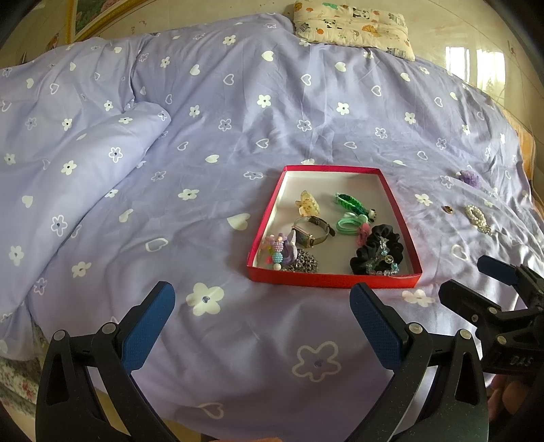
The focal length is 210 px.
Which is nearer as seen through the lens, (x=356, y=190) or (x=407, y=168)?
(x=356, y=190)

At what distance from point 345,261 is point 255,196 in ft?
0.67

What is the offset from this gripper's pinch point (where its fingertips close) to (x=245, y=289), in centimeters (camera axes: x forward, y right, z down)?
(10.0, -1.9, 4.0)

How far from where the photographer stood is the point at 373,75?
0.48 meters

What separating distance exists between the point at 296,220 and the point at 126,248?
10.98 inches

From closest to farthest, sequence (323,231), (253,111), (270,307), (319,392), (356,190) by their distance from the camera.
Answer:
(319,392) < (270,307) < (323,231) < (356,190) < (253,111)

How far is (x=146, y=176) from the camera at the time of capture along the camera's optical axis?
483mm

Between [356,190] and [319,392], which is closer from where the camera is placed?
[319,392]

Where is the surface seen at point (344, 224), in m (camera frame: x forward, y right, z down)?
(0.302, 0.124, 0.002)

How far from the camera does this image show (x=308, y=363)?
0.15m

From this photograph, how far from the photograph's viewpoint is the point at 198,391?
137 millimetres

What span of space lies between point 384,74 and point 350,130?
266 mm

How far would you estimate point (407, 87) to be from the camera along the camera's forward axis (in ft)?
1.48

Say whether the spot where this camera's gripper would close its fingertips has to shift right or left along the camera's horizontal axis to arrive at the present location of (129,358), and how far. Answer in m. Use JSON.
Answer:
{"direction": "left", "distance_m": 0.048}

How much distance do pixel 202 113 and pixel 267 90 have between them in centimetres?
21.9

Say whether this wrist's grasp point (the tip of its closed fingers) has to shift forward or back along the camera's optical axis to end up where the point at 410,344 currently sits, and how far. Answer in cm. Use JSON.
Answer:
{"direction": "back", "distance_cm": 7.6}

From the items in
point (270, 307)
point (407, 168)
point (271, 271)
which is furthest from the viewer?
point (407, 168)

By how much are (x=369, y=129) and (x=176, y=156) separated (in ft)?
1.89

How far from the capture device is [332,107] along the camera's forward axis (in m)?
0.53

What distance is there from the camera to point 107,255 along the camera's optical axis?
27.6 cm

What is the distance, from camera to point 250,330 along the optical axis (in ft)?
0.59

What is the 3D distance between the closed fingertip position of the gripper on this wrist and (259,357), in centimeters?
8.8

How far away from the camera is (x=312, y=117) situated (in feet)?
1.80

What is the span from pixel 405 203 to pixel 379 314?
13.66 inches

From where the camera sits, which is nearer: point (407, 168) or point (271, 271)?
point (271, 271)

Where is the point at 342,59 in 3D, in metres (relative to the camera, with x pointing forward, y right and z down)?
(0.479, 0.255, -0.521)

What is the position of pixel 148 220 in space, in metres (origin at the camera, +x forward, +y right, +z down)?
(0.344, -0.208, -0.005)
